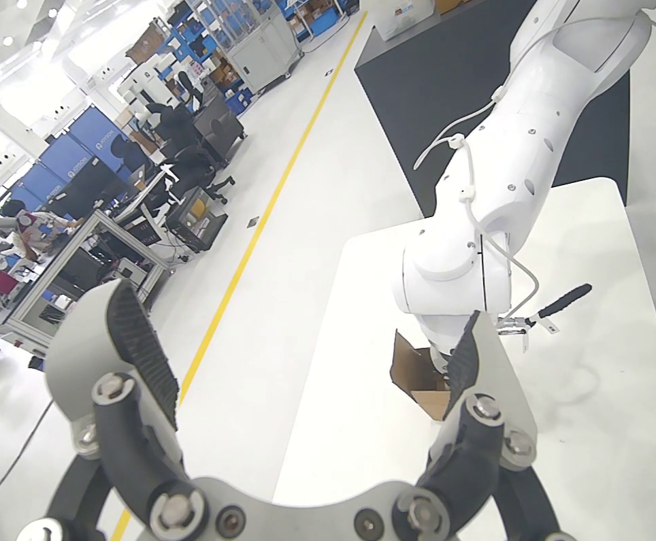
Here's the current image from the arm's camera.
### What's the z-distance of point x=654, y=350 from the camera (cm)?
44.4 centimeters

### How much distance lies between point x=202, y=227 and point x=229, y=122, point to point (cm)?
215.9 centimeters

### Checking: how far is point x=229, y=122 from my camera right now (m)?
4.521 meters

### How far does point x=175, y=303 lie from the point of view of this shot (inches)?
109.9 inches

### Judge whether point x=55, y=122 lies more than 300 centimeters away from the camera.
Yep

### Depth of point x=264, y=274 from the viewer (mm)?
2309 millimeters

